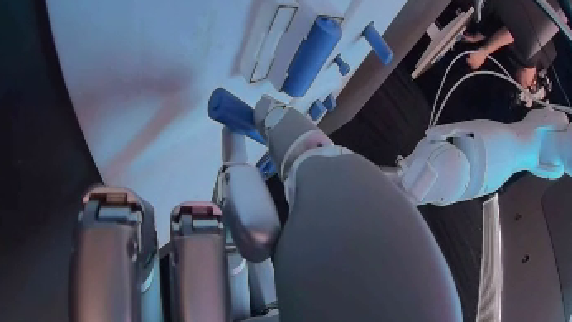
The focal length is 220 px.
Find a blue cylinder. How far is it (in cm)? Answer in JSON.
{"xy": [326, 32], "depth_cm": 14.1}
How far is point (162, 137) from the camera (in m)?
0.15
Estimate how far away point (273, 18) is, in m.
0.12
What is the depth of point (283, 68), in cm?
16.7
